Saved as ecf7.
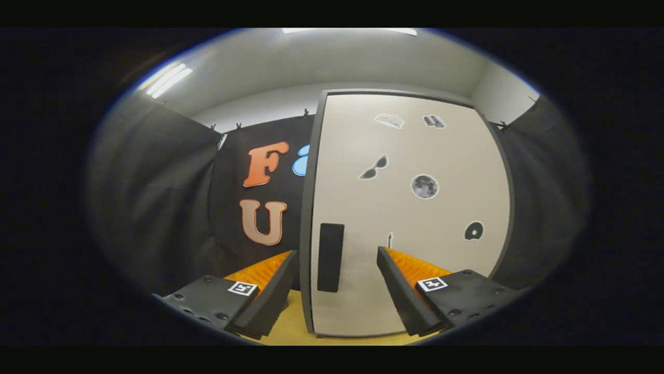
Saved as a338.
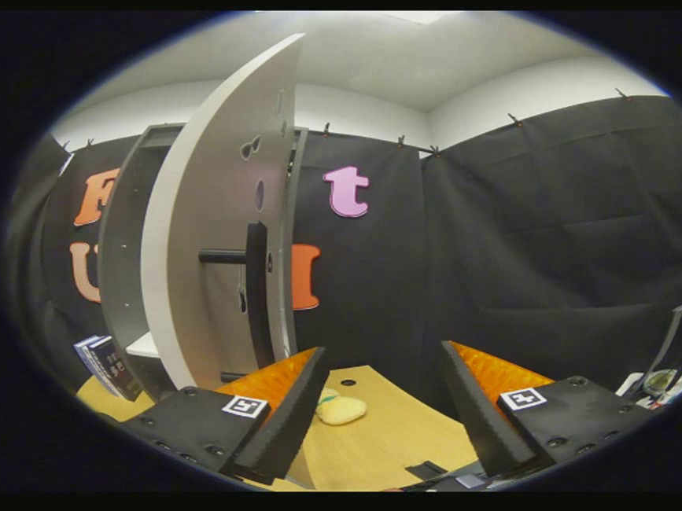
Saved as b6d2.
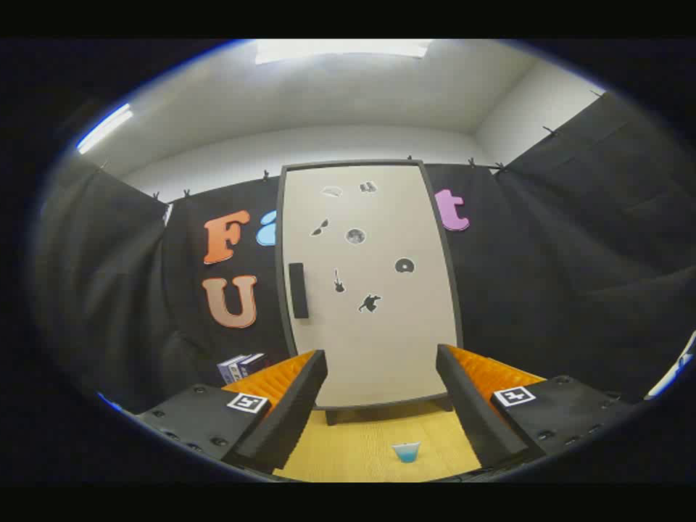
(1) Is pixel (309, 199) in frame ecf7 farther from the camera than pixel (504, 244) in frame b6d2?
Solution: Nope.
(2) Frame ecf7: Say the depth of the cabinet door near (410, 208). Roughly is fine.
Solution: 25 centimeters.
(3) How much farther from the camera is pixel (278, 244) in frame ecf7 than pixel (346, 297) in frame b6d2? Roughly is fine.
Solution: 27 centimeters.
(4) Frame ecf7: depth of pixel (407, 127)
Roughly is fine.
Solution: 28 centimeters.
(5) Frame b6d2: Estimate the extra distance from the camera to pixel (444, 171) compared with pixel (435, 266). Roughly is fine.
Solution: 63 centimeters.
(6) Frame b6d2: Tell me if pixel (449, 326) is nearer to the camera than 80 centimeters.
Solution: Yep.
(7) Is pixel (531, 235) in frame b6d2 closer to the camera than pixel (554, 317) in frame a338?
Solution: Nope.
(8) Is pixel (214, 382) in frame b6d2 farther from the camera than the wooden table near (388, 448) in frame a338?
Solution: Yep.
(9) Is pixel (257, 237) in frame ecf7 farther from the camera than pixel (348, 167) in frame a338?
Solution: Nope.
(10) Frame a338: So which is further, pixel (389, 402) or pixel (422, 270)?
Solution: Pixel (422, 270).
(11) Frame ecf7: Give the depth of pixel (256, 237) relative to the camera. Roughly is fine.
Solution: 82 centimeters.
